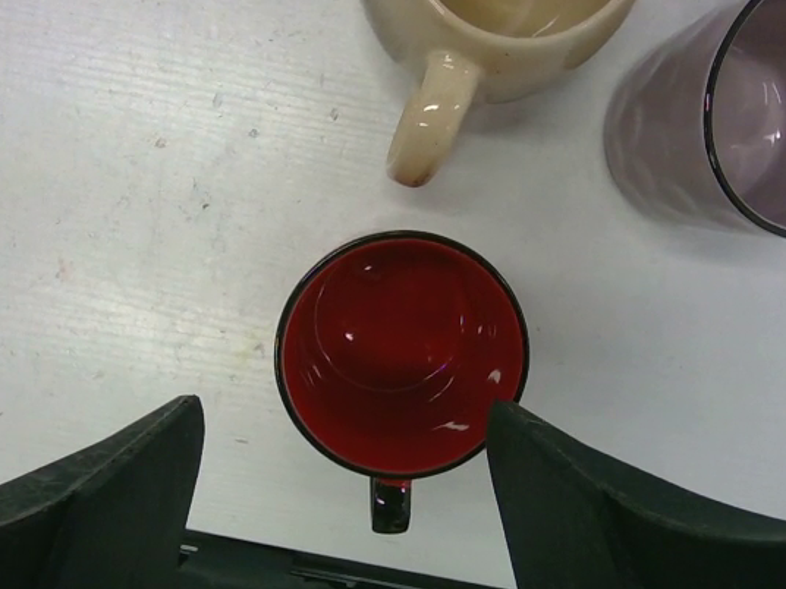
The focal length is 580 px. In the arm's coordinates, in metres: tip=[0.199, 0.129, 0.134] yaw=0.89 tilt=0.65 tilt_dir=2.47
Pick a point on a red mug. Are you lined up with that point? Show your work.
Red mug: at (402, 352)
Going straight down, the gripper lands at: (349, 317)
Error right in the image ≈ 0.026 m
Error up in the image ≈ -0.018 m
Image right, in the arm's axes = (cos(yaw), sin(yaw)) = (cos(0.89), sin(0.89)) = (0.629, 0.777)
Image up, in the arm's axes = (-sin(yaw), cos(yaw)) = (-0.777, 0.629)
Move = error right · image right + error up · image up = 0.026 · (0.629, 0.777) + (-0.018) · (-0.777, 0.629) = (0.030, 0.009) m
Target = tip + move = (0.199, 0.129) + (0.030, 0.009) = (0.229, 0.138) m
Length of the move = √(0.030² + 0.009²) = 0.031 m
Lined up (within 0.02 m)? 0.031 ≥ 0.02, so no
